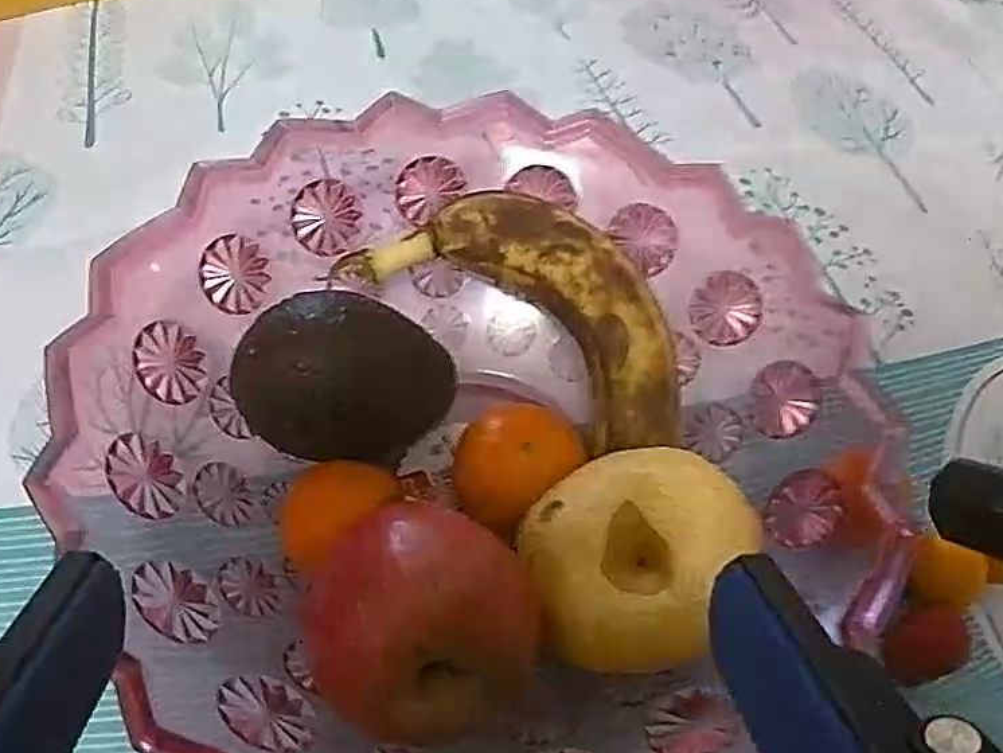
Should a centred tool travel towards or away from the left side of the frame to grab the pink scalloped plate at <153, 478>? Towards
Suppose the left side of the image were blacked out. Would the part of the pink scalloped plate at <153, 478> be hidden? Yes
If the wrist rolled 180 degrees so the camera is upside down, would the banana show up to the right or left of the dark avocado? Left
If something were placed exactly halfway between the dark avocado and the yellow pear, would it appear to the left of the dark avocado? No
If this photo were turned upside down, would the yellow pear show up to the right or left of the red apple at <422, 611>? Left
Subtracting the camera distance of the red apple from that of the banana, is the result positive or negative? Positive
